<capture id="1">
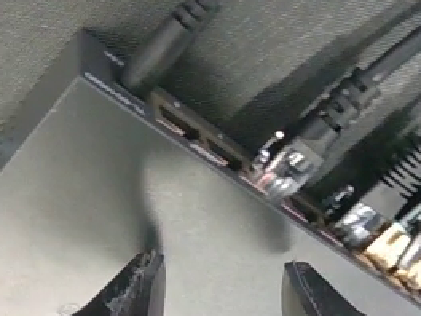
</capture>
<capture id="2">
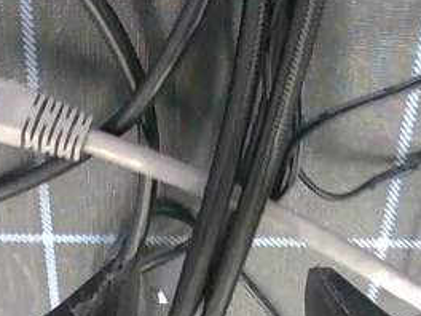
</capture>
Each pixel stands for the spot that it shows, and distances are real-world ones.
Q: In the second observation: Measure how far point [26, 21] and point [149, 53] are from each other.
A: Roughly 3.2 cm
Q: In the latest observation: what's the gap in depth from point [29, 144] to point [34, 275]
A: Roughly 4.4 cm
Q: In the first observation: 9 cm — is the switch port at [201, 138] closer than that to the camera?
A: No
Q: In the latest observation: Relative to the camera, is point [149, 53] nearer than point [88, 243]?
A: Yes
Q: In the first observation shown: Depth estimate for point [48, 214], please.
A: Roughly 14.1 cm
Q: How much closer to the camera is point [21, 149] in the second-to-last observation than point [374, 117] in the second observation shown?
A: 4.5 cm
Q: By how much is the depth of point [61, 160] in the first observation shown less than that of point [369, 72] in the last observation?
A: 3.7 cm
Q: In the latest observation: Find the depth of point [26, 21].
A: Roughly 16.4 cm
